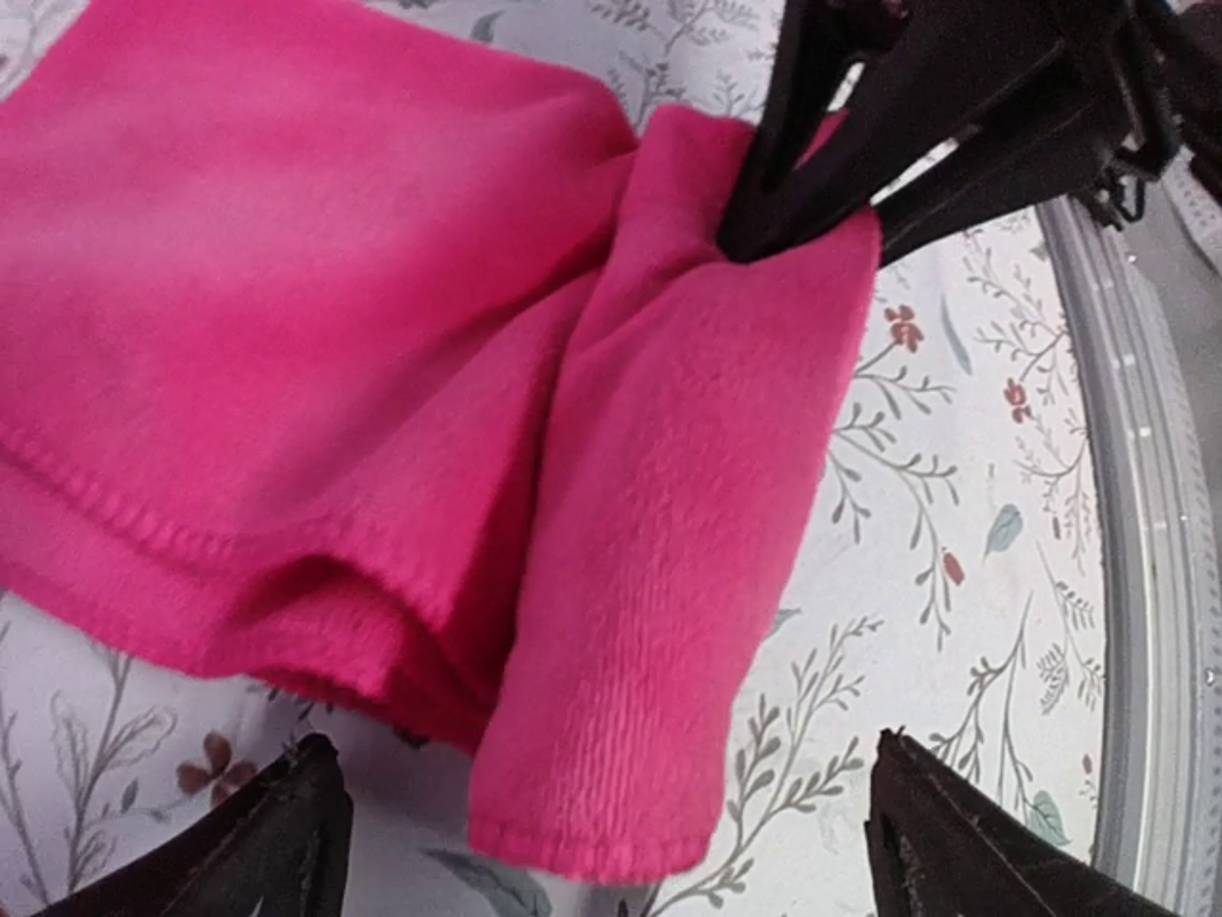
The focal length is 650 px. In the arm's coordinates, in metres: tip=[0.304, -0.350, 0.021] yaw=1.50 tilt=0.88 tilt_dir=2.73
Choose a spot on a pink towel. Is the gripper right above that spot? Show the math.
Pink towel: at (405, 415)
Going straight down, the gripper lands at: (607, 778)
Error right in the image ≈ -0.035 m
Error up in the image ≈ 0.056 m
Image right, in the arm's axes = (cos(yaw), sin(yaw)) = (cos(1.50), sin(1.50)) = (0.071, 0.997)
Image up, in the arm's axes = (-sin(yaw), cos(yaw)) = (-0.997, 0.071)
Move = error right × image right + error up × image up = -0.035 × (0.071, 0.997) + 0.056 × (-0.997, 0.071) = (-0.058, -0.031) m
New position = tip + move = (0.304, -0.350) + (-0.058, -0.031) = (0.246, -0.381) m
Length of the move = √((-0.058)² + (-0.031)²) = 0.066 m
Lined up (within 0.02 m)? 0.066 ≥ 0.02, so no
